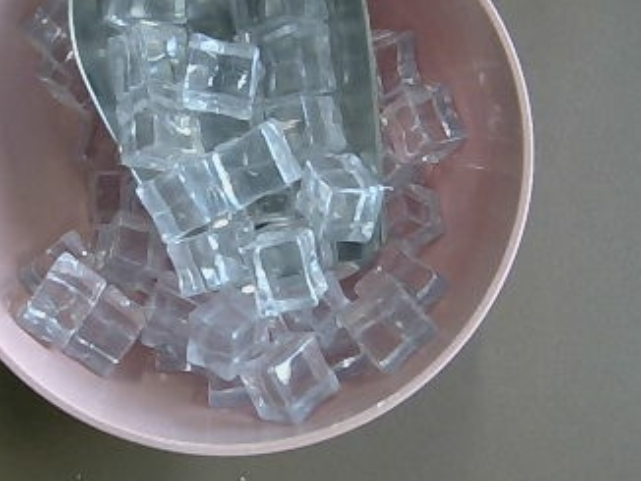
**Question:** Say whether the spot at (158, 385) is located less than 21cm from the camera that shot this.
(A) No
(B) Yes
**Answer:** (A) No

**Question:** Tell me how far into the scene the spot at (453, 311) sits, measured from the camera.
(A) 31.4cm
(B) 53.1cm
(C) 89.8cm
**Answer:** (A) 31.4cm

**Question:** Is the spot at (425, 448) at less than 20cm from the camera?
(A) Yes
(B) No
**Answer:** (B) No

